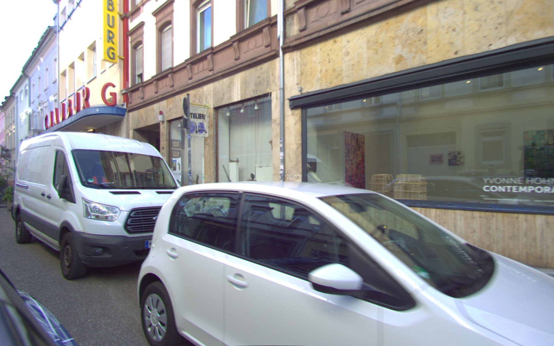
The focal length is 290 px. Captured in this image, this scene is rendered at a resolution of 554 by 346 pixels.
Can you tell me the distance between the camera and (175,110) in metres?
10.6

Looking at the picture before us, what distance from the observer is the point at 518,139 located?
322 inches

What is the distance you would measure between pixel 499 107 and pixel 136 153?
9.86 m

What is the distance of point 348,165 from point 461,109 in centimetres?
411

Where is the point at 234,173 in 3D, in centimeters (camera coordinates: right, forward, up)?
(-118, 896, -3)

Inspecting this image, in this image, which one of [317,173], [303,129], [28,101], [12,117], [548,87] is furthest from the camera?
[12,117]

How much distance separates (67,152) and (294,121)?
450cm

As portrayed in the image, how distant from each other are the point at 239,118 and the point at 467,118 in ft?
23.5

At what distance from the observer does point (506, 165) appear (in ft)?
27.3

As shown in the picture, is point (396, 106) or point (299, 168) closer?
point (299, 168)

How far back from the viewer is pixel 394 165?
10460 mm

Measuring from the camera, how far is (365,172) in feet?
30.8

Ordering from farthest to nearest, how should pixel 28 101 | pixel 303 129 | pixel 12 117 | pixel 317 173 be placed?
1. pixel 12 117
2. pixel 28 101
3. pixel 317 173
4. pixel 303 129

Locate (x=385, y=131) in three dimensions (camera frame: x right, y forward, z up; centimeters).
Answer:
(419, 1064, 146)

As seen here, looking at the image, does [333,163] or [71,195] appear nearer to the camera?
[71,195]

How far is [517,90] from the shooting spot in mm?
8169

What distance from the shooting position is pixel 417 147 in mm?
9887

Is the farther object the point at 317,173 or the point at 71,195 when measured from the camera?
the point at 317,173

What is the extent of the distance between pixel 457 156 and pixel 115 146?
9616 millimetres

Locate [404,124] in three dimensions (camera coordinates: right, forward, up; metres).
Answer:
(4.68, 10.23, 1.65)

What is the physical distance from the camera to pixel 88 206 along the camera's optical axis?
4.09 metres

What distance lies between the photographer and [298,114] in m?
6.68

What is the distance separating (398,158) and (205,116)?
6.89 metres
